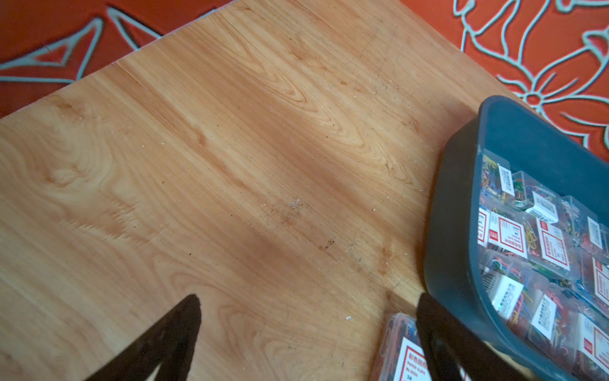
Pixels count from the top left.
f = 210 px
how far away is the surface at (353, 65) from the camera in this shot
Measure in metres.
~0.307 metres
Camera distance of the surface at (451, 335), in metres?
~0.072 metres
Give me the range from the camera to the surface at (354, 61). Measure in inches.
~12.2 inches
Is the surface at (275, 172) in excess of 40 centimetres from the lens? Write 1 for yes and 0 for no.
0
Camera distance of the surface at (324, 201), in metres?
~0.218 metres
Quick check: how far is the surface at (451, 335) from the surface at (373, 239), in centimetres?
~14.6 centimetres
